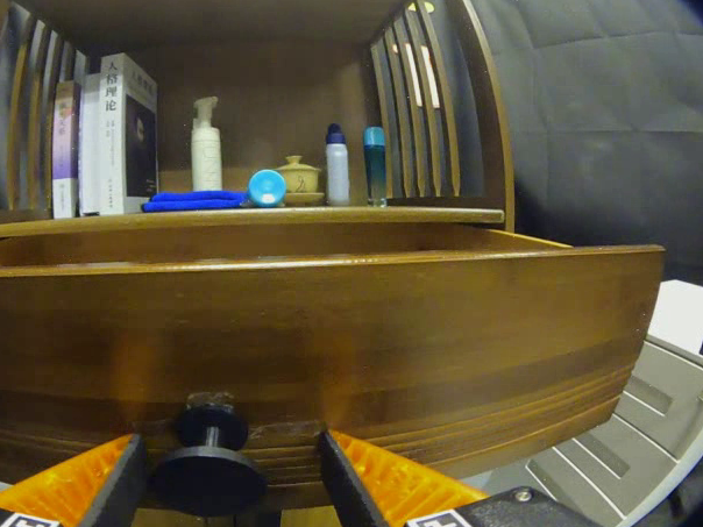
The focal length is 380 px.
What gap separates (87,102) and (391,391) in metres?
0.52

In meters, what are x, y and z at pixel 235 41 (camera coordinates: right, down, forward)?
(-0.168, -0.462, 0.553)

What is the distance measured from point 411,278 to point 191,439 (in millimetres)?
105

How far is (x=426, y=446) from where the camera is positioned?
0.528ft

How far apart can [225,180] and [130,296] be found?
1.750 ft

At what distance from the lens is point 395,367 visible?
0.14 meters

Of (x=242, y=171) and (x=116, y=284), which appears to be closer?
(x=116, y=284)

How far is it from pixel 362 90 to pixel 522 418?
0.65 m

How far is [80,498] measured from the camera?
0.221 ft

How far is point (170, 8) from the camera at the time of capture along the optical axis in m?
0.39

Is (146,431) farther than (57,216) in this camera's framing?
No

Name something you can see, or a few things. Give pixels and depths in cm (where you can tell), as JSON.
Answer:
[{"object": "grey cabinet", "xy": [688, 379]}, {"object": "countertop stand books", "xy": [105, 141], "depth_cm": 38.1}, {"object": "small lidded cup", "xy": [300, 178], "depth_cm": 50.8}, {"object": "wooden drawer", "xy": [232, 344], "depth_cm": 12.2}, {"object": "blue cloth", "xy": [192, 197], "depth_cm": 44.5}, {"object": "white pump bottle", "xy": [207, 146], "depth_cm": 48.3}]

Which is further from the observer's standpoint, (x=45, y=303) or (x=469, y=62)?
(x=469, y=62)

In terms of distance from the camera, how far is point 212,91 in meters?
0.56

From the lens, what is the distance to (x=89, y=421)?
113 millimetres

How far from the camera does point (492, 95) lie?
0.34m

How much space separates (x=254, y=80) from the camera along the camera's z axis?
1.909 feet

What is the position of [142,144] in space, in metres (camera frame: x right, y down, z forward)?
(-0.288, -0.205, 0.466)
